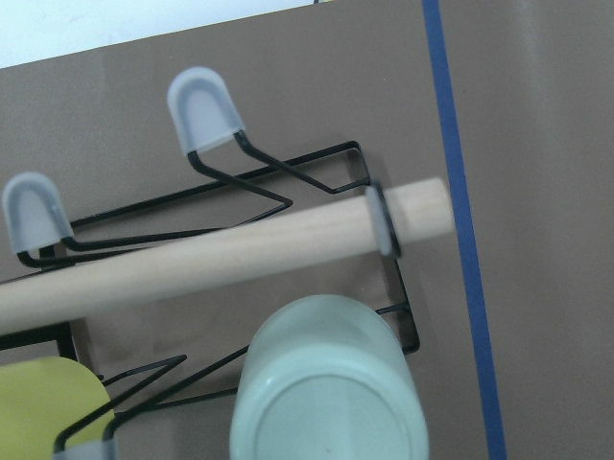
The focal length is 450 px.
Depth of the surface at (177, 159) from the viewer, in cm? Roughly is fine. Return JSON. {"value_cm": 31}
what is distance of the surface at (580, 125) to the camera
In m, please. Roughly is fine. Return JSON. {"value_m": 0.27}
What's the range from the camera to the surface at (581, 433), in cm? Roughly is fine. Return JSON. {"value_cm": 26}
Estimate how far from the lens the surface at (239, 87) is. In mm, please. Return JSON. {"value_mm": 302}
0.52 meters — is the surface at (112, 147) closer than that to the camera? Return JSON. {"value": true}
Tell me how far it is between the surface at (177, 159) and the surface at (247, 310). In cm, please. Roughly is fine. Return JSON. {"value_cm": 11}
